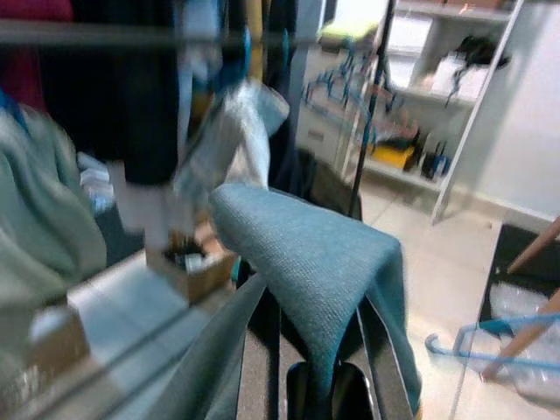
Question: Quick one: depth of the surface at column 237, row 19?
Answer: 58.9 cm

Question: Estimate how far from the lens the surface at column 277, row 334 is.
Answer: 7.2 cm

Question: How far away does the cloth @ column 324, row 262 sit from the point where this was shot?
Answer: 7.8 cm

Question: Work out how far the surface at column 517, row 338 is from the camera's viewpoint.
Answer: 107.9 cm

Question: Say the depth of the surface at column 500, row 367.
Answer: 112.7 cm

